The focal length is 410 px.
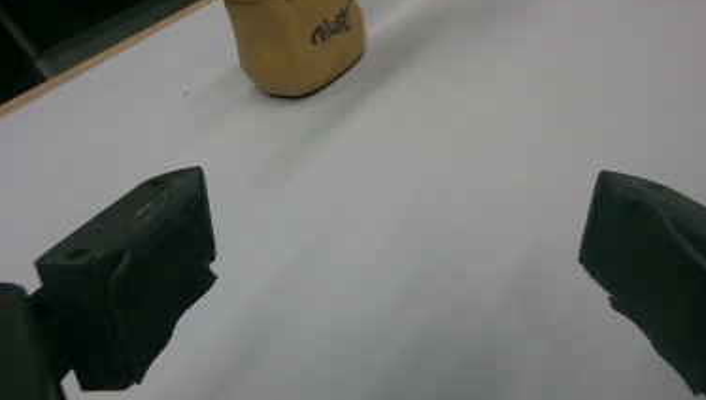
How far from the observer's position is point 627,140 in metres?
0.175

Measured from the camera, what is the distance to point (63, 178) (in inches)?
10.15

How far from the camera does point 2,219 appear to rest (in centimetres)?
23.8

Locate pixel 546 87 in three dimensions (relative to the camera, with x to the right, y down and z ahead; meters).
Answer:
(0.103, -0.060, 0.213)

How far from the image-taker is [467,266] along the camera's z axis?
5.86 inches

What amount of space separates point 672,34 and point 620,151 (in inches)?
4.30

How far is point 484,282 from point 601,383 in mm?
45

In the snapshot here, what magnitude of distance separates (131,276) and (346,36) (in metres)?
0.218

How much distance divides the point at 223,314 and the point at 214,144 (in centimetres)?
12.0

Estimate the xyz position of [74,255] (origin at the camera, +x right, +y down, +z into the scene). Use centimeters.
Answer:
(-4.4, 0.9, 6.5)

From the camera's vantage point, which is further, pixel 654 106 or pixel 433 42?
pixel 433 42

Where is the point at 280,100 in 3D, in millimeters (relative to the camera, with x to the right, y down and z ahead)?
(-46, -63, 263)

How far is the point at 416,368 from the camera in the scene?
0.127 meters

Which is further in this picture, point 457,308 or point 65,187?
point 65,187

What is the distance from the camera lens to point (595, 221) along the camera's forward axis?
0.086 m

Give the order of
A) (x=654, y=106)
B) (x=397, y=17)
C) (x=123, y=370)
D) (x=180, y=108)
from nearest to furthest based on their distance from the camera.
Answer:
(x=123, y=370)
(x=654, y=106)
(x=180, y=108)
(x=397, y=17)

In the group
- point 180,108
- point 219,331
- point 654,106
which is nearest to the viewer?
point 219,331

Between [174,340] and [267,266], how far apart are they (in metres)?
0.043

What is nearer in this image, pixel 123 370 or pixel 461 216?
pixel 123 370

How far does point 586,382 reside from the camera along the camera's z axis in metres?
0.113

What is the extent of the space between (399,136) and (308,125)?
5.6cm

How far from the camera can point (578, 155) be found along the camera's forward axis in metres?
0.174

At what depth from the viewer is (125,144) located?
27.0 cm
